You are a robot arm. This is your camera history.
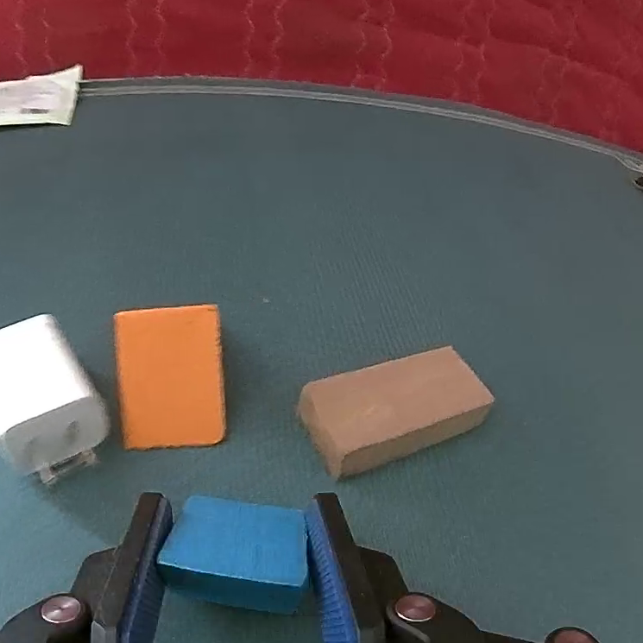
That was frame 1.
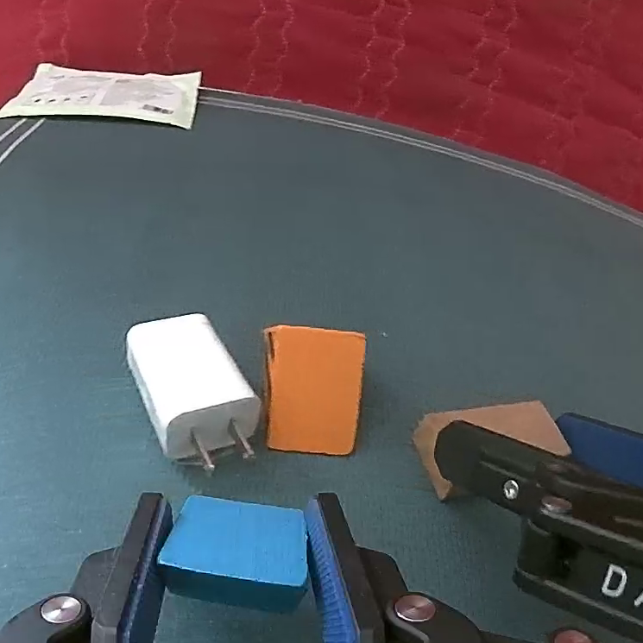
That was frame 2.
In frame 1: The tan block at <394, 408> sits 15 cm from the camera.
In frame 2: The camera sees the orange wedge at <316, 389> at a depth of 17 cm.
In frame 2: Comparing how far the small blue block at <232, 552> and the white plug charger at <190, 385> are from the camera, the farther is the white plug charger.
